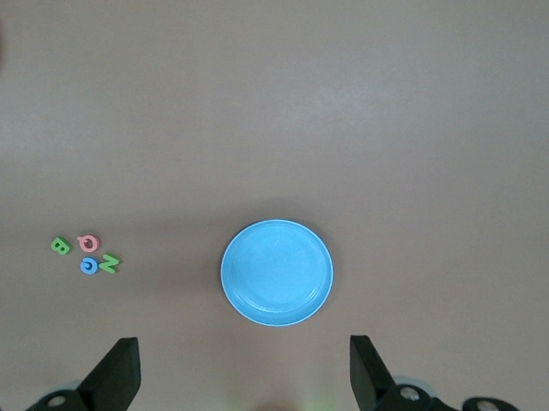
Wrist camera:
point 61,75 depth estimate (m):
0.604
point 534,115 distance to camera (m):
0.603
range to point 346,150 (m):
0.617
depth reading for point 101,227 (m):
0.642
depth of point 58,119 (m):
0.615
